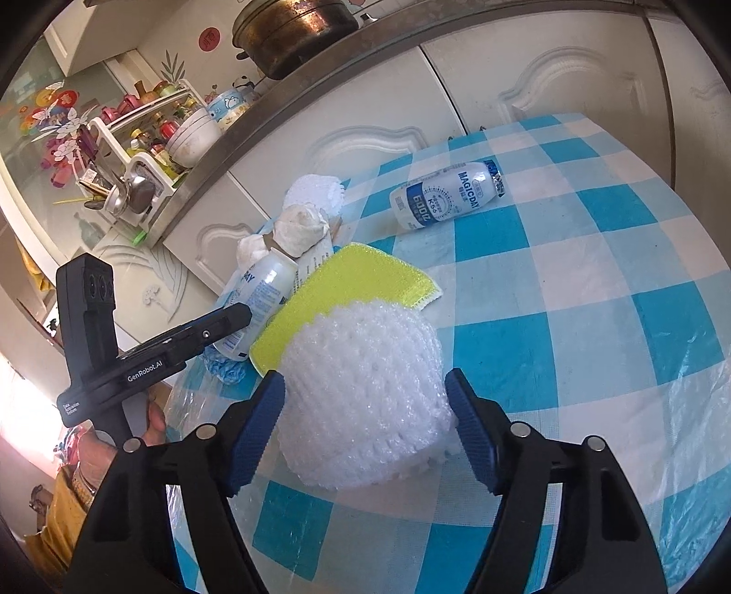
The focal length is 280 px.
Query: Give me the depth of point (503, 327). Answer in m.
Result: 0.146 m
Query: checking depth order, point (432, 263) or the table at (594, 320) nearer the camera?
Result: The table at (594, 320)
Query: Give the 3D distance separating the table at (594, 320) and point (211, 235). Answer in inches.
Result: 28.9 in
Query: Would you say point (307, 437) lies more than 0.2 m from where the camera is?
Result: No
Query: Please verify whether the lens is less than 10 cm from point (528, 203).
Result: No
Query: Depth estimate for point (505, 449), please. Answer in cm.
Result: 6.6 cm
